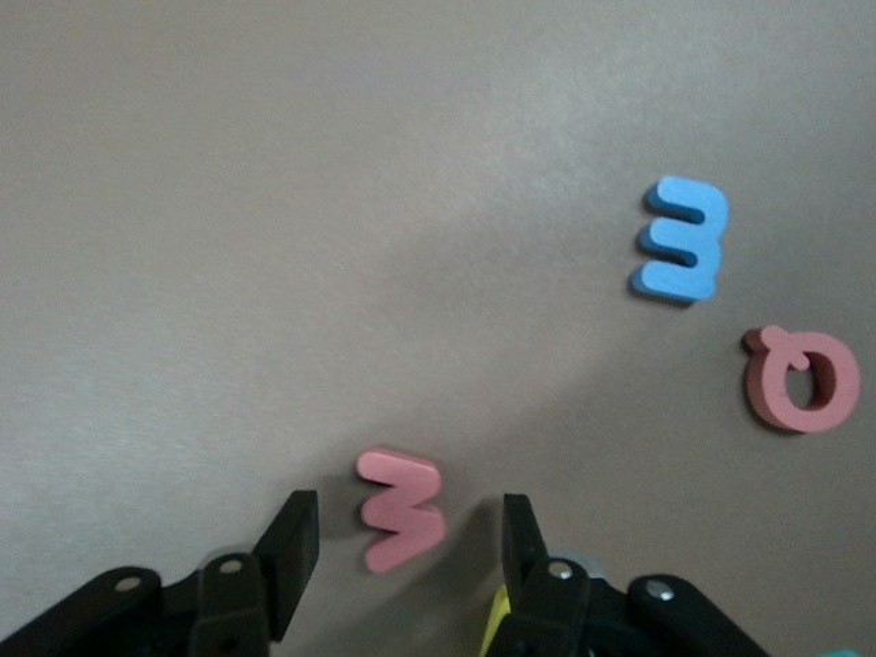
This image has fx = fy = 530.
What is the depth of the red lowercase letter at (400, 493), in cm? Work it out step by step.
Actual span: about 3.3 cm
Opposite edges: (397, 453), (406, 560)
Apparent span = sqrt((406 - 397)^2 + (560 - 453)^2) = 107 px
Distance = focal length * actual span / apparent span = 530 * 3.3 / 107 = 16.3 cm
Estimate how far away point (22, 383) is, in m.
0.157
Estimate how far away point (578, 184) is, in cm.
17.0
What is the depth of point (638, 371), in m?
0.170
